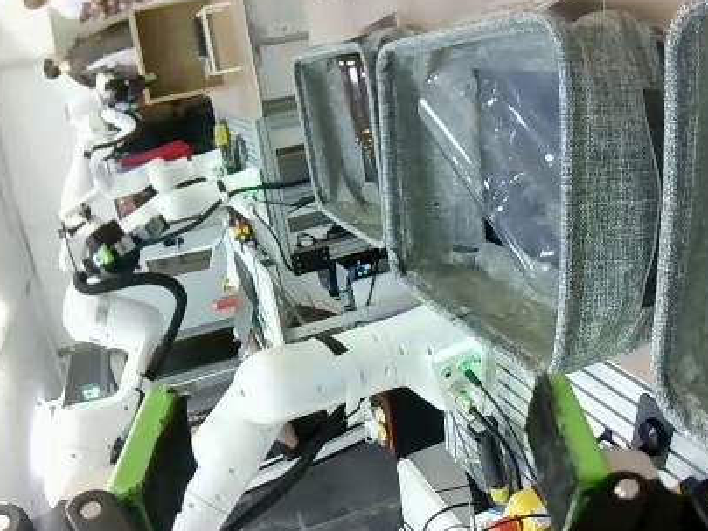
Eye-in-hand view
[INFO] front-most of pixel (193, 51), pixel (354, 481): pixel (193, 51)
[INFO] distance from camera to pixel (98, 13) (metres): 4.2
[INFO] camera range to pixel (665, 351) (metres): 0.3
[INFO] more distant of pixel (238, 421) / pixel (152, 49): pixel (152, 49)
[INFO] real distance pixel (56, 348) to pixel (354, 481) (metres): 3.0
